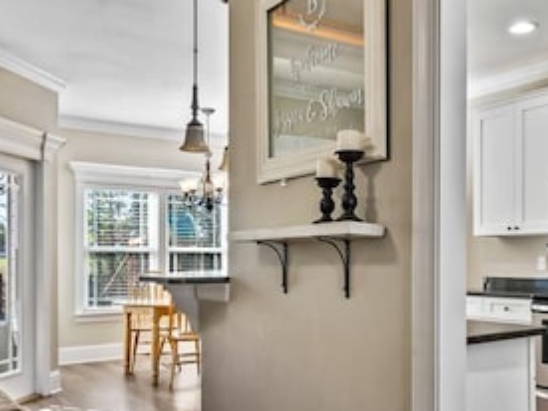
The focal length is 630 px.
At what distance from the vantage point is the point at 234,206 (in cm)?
281

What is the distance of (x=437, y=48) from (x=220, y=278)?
4.71 feet

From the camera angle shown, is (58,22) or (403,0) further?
(58,22)

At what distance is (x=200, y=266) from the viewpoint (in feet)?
25.7

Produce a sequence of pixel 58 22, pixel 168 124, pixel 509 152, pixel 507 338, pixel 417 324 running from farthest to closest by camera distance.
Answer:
pixel 168 124 → pixel 509 152 → pixel 58 22 → pixel 507 338 → pixel 417 324

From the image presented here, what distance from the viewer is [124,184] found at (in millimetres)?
7271

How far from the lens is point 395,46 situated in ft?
6.64

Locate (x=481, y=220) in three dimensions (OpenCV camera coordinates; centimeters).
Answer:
(174, 14, 545)

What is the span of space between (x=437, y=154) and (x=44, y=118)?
14.2 ft

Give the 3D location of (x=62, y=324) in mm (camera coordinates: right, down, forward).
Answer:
(-2330, 1311, 6725)

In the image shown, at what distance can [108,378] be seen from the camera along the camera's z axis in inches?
231

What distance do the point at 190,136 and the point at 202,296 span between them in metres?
1.62

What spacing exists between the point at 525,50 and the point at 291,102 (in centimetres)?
308

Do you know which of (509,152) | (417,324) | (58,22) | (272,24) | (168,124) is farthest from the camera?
(168,124)

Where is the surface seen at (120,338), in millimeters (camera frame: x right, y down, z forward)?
(-1780, 1538, 7084)

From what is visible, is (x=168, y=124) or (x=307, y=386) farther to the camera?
(x=168, y=124)

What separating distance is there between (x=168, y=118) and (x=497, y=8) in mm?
3916

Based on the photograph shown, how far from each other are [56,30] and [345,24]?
9.35 feet

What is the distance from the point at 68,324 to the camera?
6.76m

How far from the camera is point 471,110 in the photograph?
222 inches

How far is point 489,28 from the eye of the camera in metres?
4.46

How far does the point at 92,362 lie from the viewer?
6.77 metres

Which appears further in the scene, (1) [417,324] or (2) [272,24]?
(2) [272,24]
